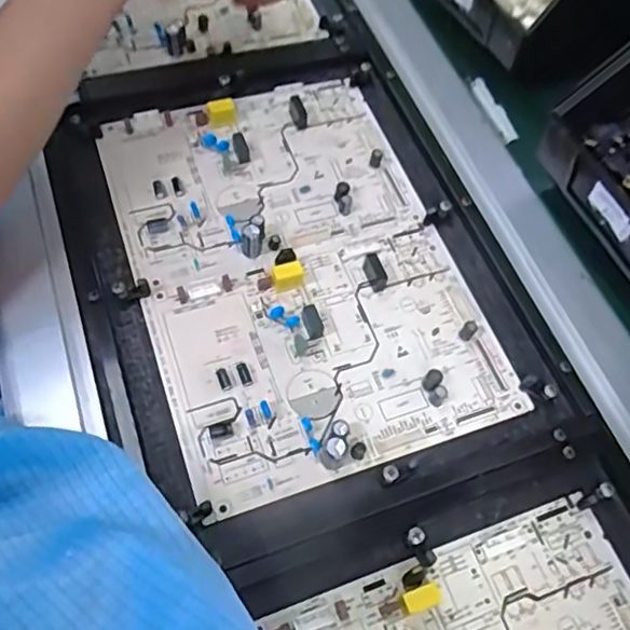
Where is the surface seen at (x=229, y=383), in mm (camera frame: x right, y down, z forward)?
(-49, 39, 361)

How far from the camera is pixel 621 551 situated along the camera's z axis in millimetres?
338

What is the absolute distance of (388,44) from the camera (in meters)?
0.497

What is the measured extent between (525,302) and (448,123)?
0.150 metres

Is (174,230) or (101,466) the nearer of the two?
(101,466)

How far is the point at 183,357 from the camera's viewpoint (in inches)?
14.54

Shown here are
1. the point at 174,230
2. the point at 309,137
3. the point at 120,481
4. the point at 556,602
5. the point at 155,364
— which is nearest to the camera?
the point at 120,481

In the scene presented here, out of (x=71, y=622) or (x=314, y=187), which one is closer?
(x=71, y=622)

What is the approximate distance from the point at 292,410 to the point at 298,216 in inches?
5.44

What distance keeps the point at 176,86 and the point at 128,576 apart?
1.143 ft

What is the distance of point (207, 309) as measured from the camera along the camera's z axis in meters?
0.385

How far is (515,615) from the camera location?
31.9 cm

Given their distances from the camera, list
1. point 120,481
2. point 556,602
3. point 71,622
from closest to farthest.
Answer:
point 71,622
point 120,481
point 556,602

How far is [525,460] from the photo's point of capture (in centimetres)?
35.1

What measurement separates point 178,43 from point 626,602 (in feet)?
1.529

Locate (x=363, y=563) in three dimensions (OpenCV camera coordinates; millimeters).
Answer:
(24, 127, 322)

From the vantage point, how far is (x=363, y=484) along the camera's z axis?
34.1 cm

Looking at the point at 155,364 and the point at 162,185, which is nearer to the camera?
the point at 155,364

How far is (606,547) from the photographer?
13.32 inches

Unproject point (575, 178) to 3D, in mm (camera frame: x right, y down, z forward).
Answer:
(160, -84, 387)

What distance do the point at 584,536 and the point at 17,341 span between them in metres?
0.337

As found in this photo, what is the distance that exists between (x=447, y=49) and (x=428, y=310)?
0.229 meters

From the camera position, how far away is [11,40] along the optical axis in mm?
319
